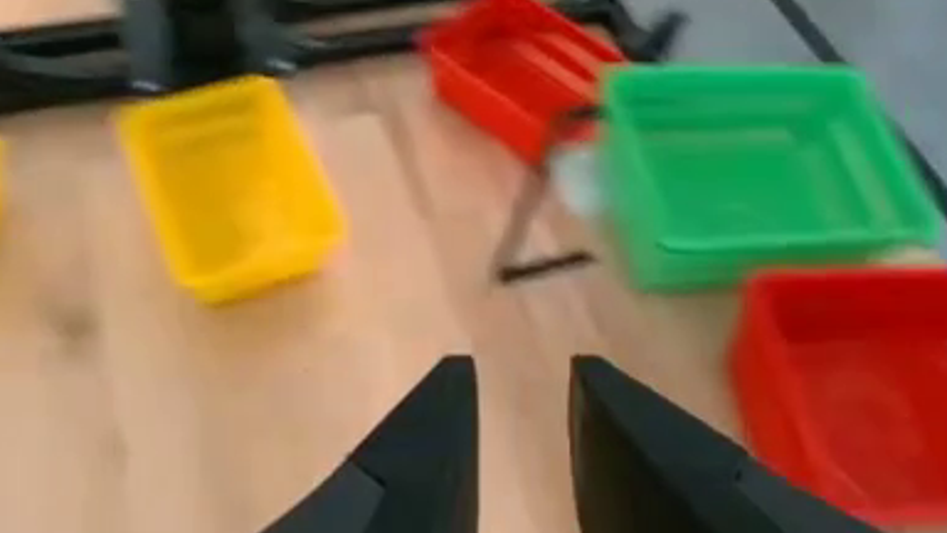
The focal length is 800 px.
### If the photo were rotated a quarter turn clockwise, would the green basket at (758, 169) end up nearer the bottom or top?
bottom

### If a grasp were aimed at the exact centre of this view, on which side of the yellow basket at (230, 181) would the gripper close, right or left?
right

